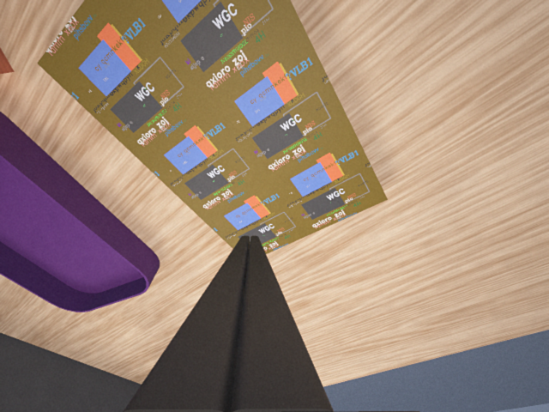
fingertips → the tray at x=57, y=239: 9.9 inches
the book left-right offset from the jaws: 0.9 inches left
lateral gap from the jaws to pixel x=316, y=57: 1.4 inches right
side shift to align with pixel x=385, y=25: 2.9 inches right
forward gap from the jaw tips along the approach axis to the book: 3.3 inches
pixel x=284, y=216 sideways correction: 0.8 inches right
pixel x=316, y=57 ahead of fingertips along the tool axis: 3.2 inches
